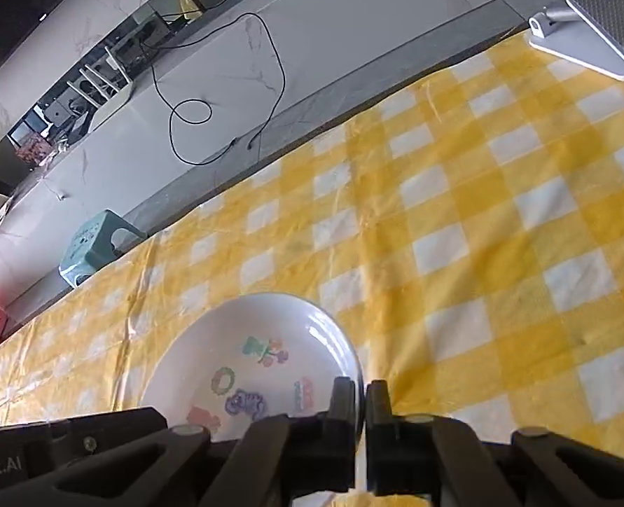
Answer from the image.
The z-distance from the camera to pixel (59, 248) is 1.81 meters.
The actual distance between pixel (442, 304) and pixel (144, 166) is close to 1.49 meters.
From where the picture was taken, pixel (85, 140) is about 1.53 meters away.
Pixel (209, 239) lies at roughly 0.44 meters from the camera.
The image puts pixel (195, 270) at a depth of 0.43 meters.
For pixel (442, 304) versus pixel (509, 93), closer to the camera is pixel (442, 304).
